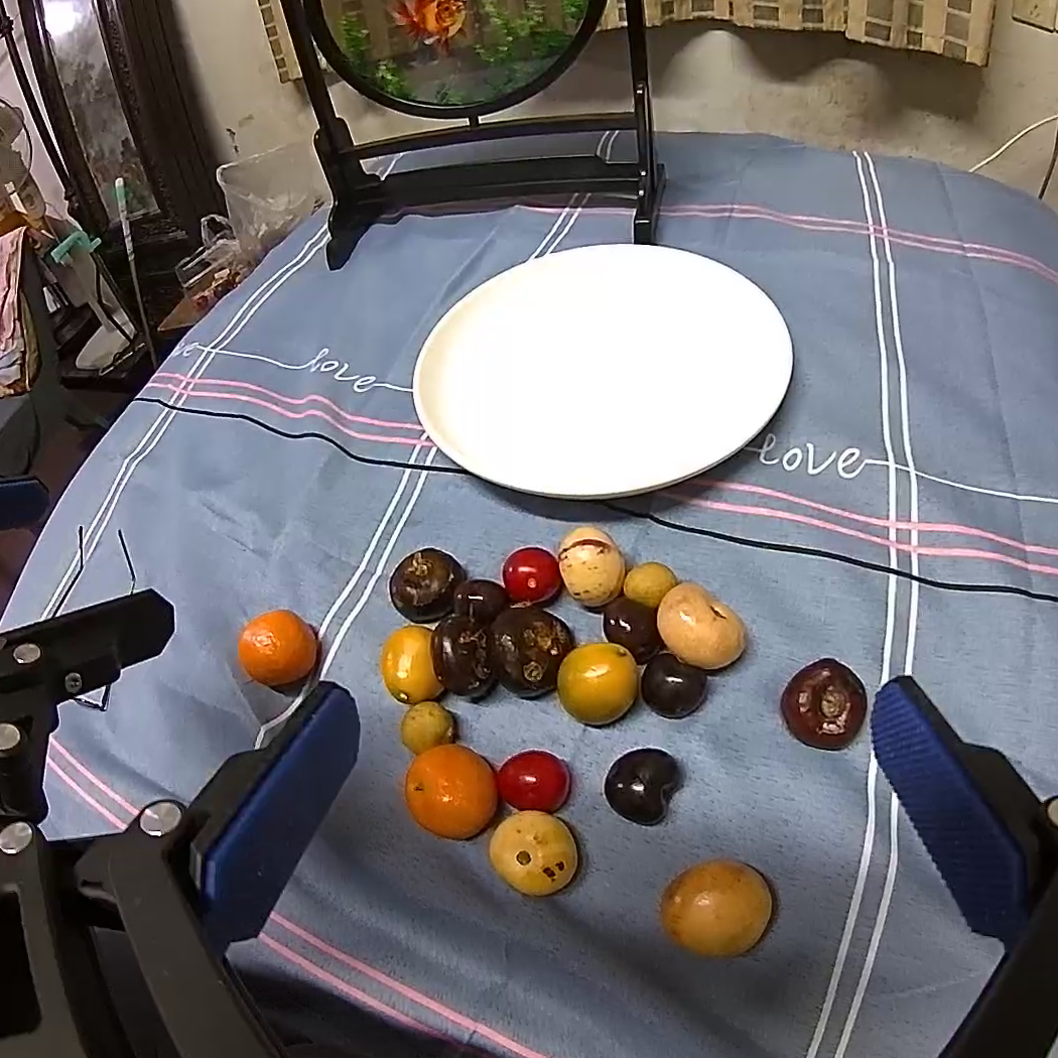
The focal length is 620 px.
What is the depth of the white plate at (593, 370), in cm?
41.6
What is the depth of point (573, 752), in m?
0.28
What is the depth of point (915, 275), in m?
0.46
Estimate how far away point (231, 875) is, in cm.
6.1
